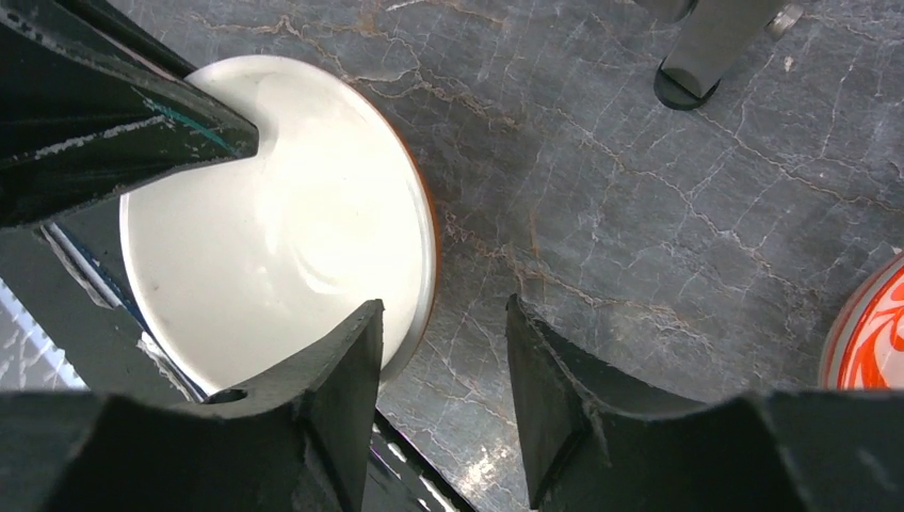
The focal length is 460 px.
Q: How far away does the white bowl at (274, 237) sit from the point where this was shot, in centimeters? Digits only.
A: 18.5
Q: Is the red-patterned bowl at (876, 304) positioned less than 26 centimeters from the arm's fingertips? Return a boolean.
A: true
Q: The white bowl at (274, 237) is on the left or the right of the end effector?
A: left
